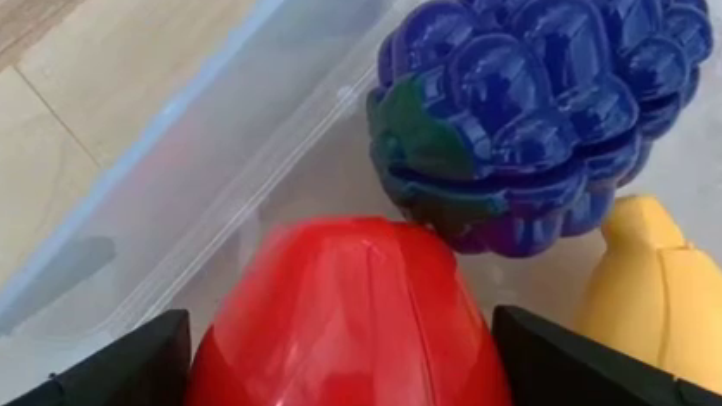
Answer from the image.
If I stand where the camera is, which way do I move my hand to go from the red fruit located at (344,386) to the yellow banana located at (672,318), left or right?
right
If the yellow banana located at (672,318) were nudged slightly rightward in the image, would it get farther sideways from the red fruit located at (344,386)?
yes
